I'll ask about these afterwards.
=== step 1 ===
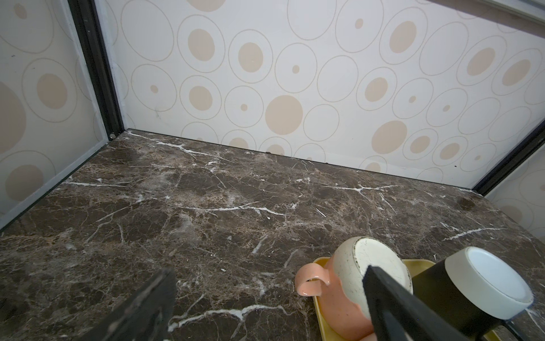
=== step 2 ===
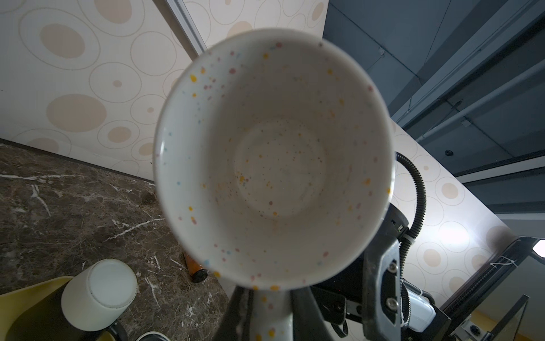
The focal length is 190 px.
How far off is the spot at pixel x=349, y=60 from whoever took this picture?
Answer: 6.6 centimeters from the camera.
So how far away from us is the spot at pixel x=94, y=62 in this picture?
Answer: Close to 40.5 centimeters.
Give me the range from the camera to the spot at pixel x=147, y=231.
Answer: Roughly 54.7 centimeters from the viewpoint.
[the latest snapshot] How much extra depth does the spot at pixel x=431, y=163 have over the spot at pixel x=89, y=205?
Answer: The spot at pixel x=431, y=163 sits 32.9 centimeters further back.
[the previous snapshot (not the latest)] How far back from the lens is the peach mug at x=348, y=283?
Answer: Estimated at 20.8 centimeters.
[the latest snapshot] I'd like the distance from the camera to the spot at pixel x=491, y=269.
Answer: Depth: 64.8 centimeters.
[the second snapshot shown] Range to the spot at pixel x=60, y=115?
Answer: I'd say 43.3 centimeters.
